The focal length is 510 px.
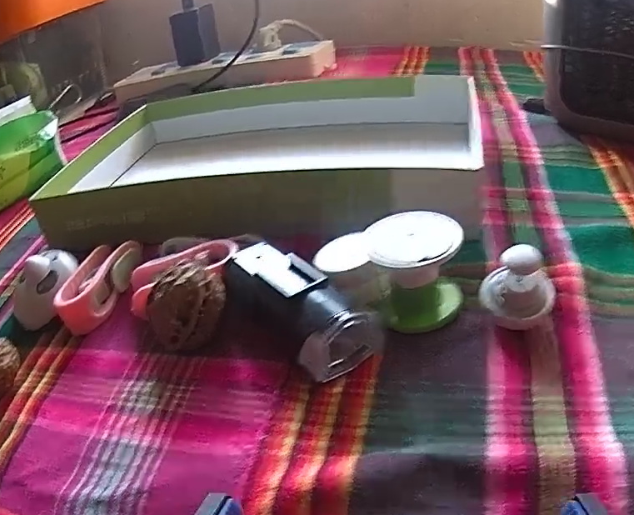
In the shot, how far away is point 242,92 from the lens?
13.95 inches

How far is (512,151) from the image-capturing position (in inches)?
11.83

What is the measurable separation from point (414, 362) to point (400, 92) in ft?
0.73

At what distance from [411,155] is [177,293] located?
0.577ft

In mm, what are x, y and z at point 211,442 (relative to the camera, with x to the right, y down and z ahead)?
(-34, 56, 151)

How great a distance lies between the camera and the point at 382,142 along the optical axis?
32.0 centimetres

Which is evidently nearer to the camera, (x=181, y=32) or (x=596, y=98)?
(x=596, y=98)

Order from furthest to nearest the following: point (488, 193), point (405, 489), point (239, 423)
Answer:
point (488, 193)
point (239, 423)
point (405, 489)

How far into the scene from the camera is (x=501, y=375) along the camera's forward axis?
0.15 m

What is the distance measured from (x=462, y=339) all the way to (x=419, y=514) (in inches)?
2.74

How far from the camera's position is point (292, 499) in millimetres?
128

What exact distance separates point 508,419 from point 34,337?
0.21 meters

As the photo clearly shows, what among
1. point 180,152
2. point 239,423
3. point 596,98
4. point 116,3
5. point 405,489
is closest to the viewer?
point 405,489

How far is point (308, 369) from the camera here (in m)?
0.16

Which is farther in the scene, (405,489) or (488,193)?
(488,193)

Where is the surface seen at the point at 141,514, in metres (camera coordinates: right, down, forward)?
(-0.055, 0.072, 0.132)

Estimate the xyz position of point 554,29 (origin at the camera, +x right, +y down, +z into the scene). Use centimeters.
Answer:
(14.7, -16.1, 29.3)

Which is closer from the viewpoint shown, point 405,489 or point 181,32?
point 405,489

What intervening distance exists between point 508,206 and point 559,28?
149 millimetres

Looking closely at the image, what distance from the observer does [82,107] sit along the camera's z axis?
0.63m

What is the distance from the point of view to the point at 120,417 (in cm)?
16.6

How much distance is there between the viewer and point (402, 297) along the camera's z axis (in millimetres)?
176

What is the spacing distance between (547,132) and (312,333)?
0.25m
